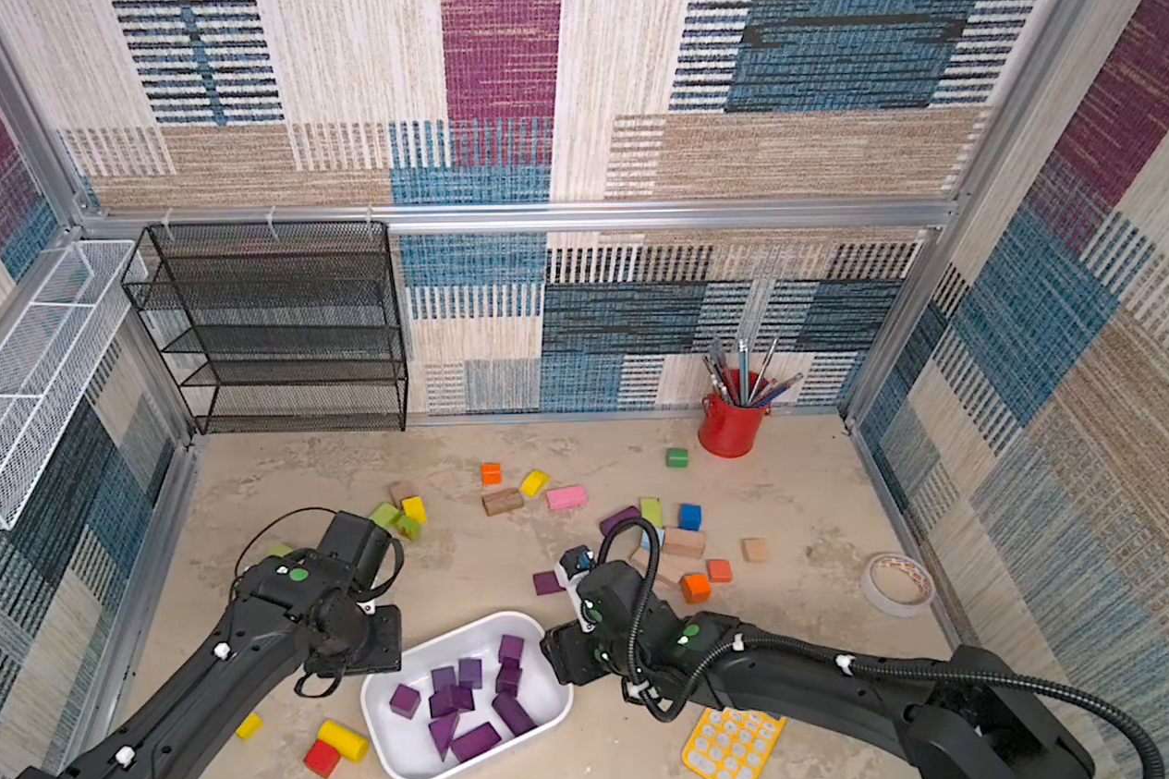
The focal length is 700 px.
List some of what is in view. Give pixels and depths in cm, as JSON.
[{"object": "small purple cube", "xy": [404, 701], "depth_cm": 89.6}, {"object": "yellow small block", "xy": [536, 480], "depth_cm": 114.1}, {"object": "yellow cylinder block", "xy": [350, 745], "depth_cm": 86.0}, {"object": "pink brick", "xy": [563, 498], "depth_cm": 111.6}, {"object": "red cube block", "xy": [322, 759], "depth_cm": 85.9}, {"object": "brown wooden brick", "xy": [501, 500], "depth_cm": 110.6}]
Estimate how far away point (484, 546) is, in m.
1.066
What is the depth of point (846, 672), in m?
0.527
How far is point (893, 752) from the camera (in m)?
0.498
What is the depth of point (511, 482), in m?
1.146
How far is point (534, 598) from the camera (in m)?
1.015
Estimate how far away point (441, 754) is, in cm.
84.5
